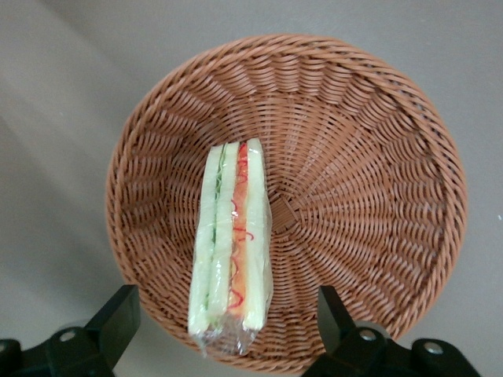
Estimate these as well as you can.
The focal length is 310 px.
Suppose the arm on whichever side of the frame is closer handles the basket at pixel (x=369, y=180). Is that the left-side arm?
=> no
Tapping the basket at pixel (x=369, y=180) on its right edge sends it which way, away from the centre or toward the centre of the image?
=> toward the centre
